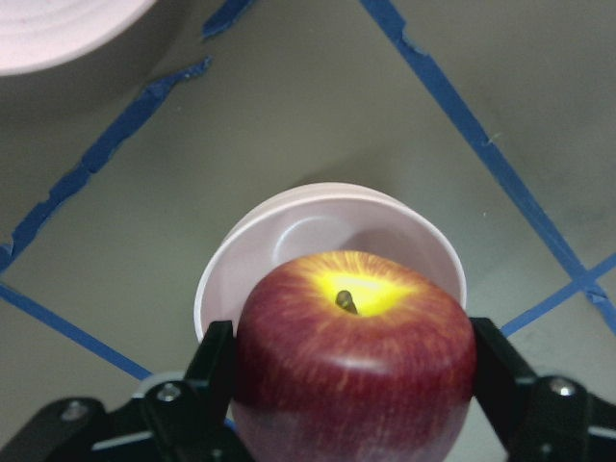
Query: Say the depth of the bowl located at (242, 259). A rough figure will do.
Result: 9 in
Query: Distance from camera: which is greater, the apple located at (357, 367) or the point at (571, 188)?
Result: The point at (571, 188)
Query: Am I right that the point at (596, 444) is closer to the camera than the point at (234, 118), or not?
Result: Yes
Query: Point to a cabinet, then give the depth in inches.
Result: I don't see the cabinet anywhere in the frame.
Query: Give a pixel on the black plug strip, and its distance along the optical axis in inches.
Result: I don't see any black plug strip in this image.
